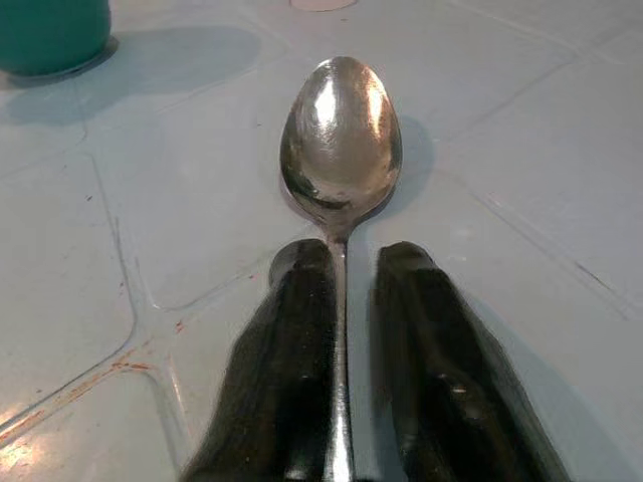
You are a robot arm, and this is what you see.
distance camera pixel (323, 89)
Answer:
Along the camera's viewing axis, pixel (323, 89) is 12.8 centimetres out.
distance camera pixel (320, 165)
Answer:
Along the camera's viewing axis, pixel (320, 165) is 12.4 centimetres out.
distance camera pixel (365, 227)
Answer:
Along the camera's viewing axis, pixel (365, 227) is 12.4 centimetres out.
distance camera pixel (303, 380)
Answer:
Along the camera's viewing axis, pixel (303, 380) is 6.1 centimetres out.
distance camera pixel (133, 31)
Answer:
Along the camera's viewing axis, pixel (133, 31) is 23.5 centimetres out.
